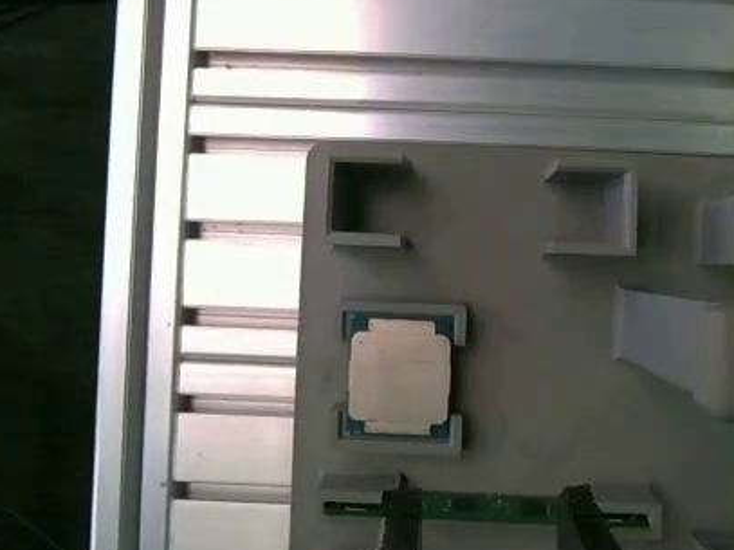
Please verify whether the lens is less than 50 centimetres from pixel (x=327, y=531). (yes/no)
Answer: yes
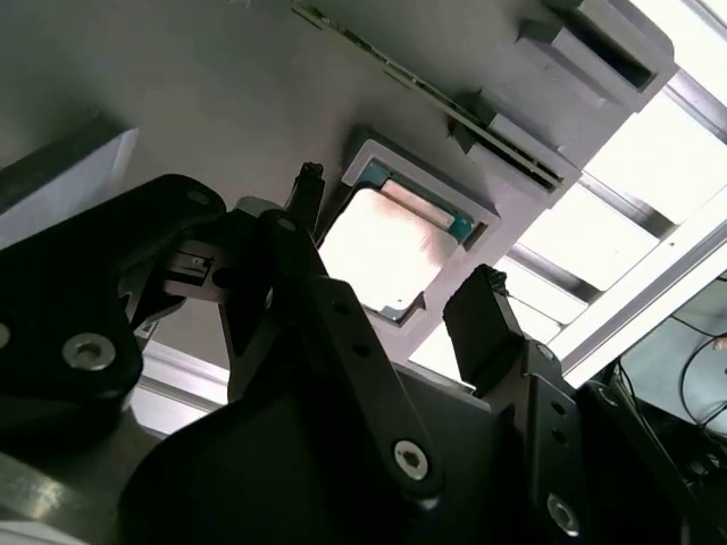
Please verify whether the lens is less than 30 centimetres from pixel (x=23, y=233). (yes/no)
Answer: yes
